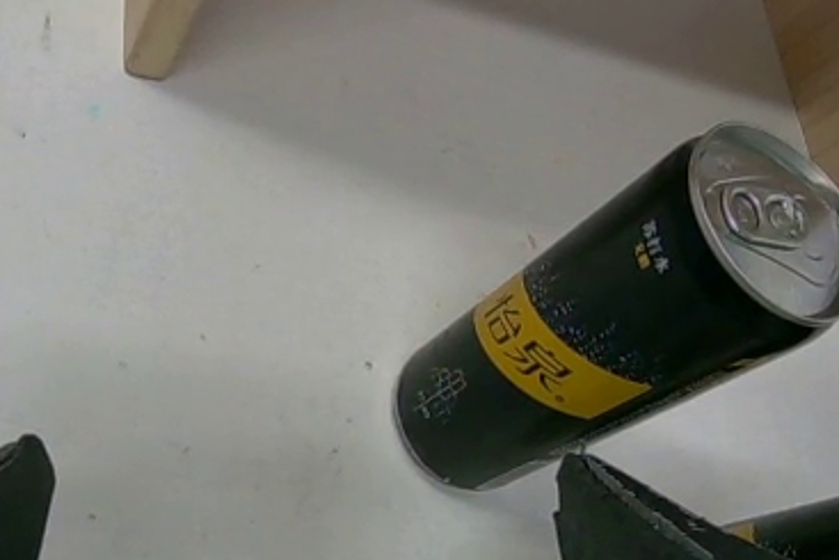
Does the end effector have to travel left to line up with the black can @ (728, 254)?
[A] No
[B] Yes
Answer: A
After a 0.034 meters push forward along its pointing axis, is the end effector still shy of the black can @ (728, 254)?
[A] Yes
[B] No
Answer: A
